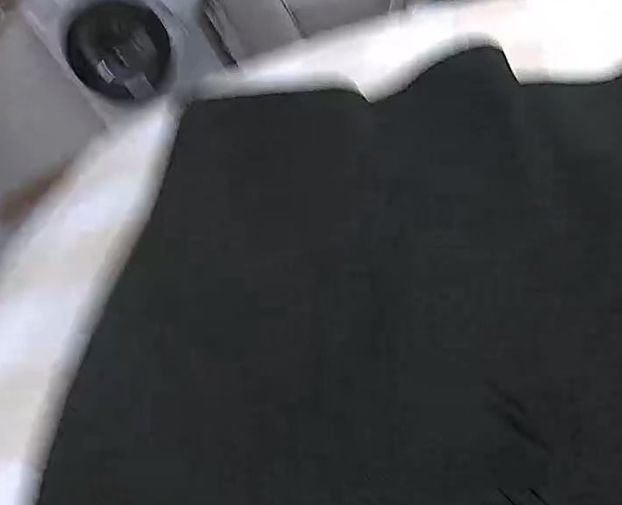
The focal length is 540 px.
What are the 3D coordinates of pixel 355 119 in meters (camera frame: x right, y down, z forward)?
(0.024, -0.075, 0.296)

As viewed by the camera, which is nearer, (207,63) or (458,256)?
(458,256)

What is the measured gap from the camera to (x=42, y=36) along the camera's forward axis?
218.1cm

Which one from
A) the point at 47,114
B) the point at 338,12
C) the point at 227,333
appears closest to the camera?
the point at 227,333

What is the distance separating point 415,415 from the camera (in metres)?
0.162

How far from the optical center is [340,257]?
0.218m

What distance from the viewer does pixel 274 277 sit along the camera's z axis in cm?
21.7

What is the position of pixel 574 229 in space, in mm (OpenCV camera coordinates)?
(106, -15, 204)

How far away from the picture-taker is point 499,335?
7.07 inches

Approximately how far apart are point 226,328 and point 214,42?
197.9 centimetres

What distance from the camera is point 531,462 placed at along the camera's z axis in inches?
5.55

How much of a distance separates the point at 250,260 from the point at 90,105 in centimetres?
253.9

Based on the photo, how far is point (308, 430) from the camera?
0.161 meters

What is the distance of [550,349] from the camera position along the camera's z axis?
6.65 inches

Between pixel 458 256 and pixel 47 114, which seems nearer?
pixel 458 256

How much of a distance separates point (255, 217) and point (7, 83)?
2772 mm

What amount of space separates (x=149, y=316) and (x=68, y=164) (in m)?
2.798

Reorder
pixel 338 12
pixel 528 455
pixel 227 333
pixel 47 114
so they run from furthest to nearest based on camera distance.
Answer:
pixel 47 114 > pixel 338 12 > pixel 227 333 > pixel 528 455

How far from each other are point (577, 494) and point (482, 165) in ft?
0.528

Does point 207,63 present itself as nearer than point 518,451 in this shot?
No

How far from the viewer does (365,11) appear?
1570mm

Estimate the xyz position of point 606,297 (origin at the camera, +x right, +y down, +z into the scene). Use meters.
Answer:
(0.107, 0.010, 0.177)

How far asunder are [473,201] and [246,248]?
10.1cm
